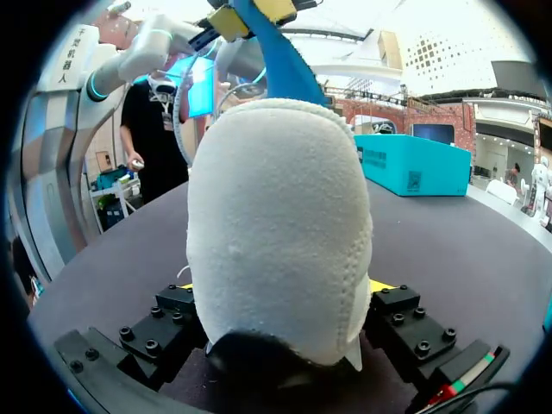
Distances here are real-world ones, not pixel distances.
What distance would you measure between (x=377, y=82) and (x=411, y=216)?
6917 mm

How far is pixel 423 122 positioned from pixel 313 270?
23.759ft

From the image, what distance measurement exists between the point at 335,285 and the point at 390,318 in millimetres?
41

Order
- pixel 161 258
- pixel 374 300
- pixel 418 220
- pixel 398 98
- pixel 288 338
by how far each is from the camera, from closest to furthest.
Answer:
1. pixel 288 338
2. pixel 374 300
3. pixel 161 258
4. pixel 418 220
5. pixel 398 98

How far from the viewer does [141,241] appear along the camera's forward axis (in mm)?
210

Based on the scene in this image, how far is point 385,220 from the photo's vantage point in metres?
0.255

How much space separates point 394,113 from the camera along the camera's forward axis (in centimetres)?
493.1

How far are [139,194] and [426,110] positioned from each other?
778.4 cm

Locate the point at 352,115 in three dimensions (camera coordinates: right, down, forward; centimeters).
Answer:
(228.9, -350.0, 561.9)

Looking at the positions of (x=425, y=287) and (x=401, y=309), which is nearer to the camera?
(x=401, y=309)

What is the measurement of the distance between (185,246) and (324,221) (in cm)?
21.6

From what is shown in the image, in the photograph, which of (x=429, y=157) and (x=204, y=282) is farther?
(x=429, y=157)

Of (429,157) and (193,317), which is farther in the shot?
(429,157)

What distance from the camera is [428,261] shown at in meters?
0.152

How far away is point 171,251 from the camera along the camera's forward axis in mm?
191

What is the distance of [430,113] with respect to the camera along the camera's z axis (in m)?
4.166

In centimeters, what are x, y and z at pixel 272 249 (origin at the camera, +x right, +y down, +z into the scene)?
(-0.4, 1.0, 4.6)

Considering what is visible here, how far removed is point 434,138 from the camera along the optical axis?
4262mm

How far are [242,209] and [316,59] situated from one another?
7352mm

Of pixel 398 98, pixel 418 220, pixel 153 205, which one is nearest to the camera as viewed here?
pixel 418 220

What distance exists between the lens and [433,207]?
0.957 ft

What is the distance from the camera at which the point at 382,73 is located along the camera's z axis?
4.327m

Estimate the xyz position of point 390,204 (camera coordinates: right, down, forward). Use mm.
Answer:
(197, -14, 315)
